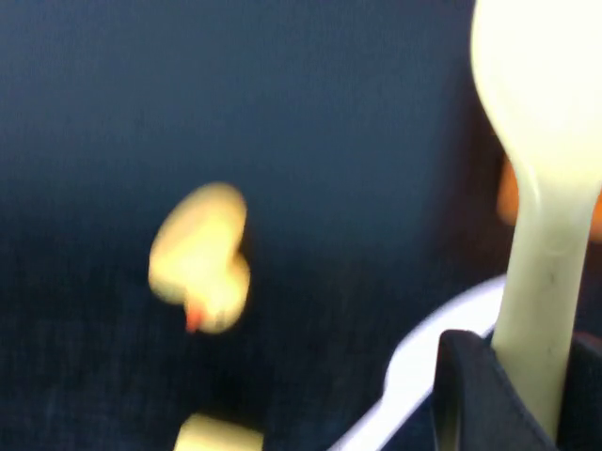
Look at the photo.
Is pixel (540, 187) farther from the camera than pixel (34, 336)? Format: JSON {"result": false}
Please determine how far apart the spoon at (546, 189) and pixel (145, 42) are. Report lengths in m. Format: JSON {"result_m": 0.263}
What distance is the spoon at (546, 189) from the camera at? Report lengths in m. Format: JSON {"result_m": 0.120}
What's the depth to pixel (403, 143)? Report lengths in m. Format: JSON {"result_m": 0.320}
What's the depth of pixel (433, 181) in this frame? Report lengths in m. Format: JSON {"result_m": 0.317}
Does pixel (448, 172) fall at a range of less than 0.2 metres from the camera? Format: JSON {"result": false}
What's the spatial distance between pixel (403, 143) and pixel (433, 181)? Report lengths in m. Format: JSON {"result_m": 0.027}
